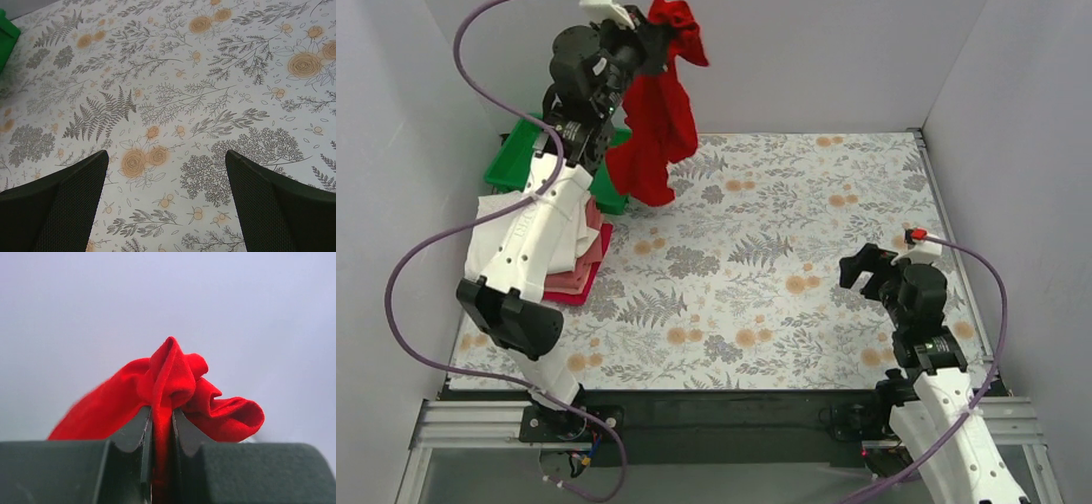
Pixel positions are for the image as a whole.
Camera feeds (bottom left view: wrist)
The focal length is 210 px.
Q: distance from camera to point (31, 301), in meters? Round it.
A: 0.36 meters.
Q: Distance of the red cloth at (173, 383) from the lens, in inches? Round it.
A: 5 inches.
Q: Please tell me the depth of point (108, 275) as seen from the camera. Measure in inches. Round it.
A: 15 inches.
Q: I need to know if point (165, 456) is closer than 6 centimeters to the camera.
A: No.
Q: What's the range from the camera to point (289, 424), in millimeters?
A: 674 millimeters.
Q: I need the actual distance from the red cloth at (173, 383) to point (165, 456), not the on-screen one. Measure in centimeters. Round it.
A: 4 centimeters.
